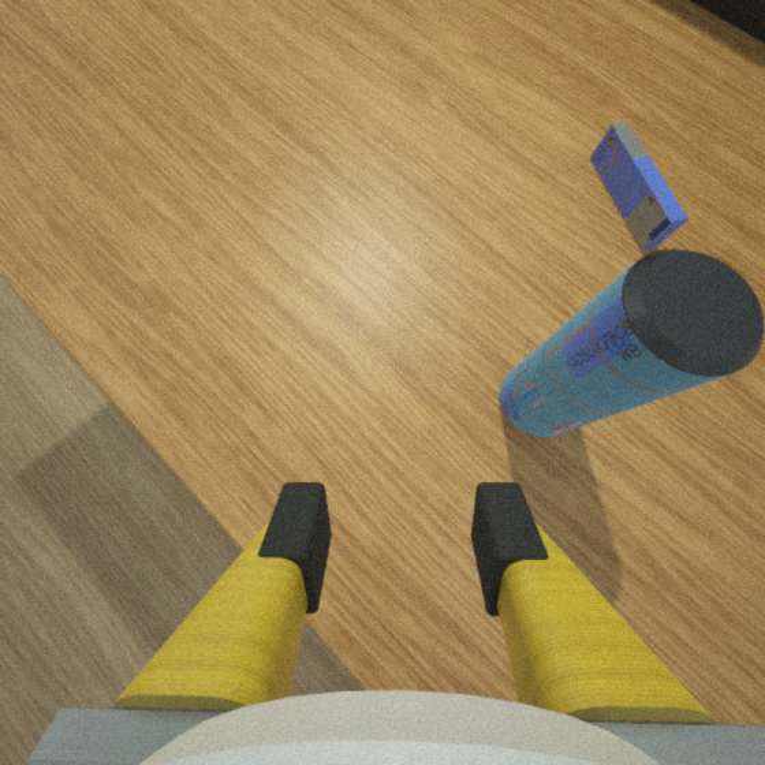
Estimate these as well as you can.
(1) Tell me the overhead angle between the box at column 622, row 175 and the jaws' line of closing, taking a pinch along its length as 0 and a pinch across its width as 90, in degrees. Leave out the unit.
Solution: 74
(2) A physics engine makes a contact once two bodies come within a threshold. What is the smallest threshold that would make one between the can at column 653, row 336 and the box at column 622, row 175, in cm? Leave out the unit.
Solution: 14.2
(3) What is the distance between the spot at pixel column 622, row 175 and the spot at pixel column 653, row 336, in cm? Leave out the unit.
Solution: 25.8
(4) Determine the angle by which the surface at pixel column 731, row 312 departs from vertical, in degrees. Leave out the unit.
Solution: 90
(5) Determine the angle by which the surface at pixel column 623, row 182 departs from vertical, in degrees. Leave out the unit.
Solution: 0
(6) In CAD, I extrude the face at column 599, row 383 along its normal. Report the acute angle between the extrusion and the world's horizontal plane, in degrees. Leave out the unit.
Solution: 0
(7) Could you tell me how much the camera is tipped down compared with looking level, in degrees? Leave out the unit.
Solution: 72
